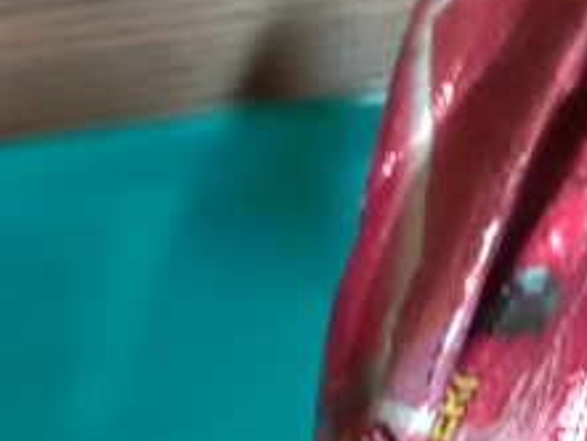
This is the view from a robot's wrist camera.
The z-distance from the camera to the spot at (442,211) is eighty millimetres.
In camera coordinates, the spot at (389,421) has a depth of seventy-six millimetres.
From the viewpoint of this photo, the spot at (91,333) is one hundred eighty-six millimetres away.
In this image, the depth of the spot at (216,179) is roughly one hundred eighty-six millimetres.
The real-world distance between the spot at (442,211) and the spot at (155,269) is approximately one hundred fifteen millimetres.
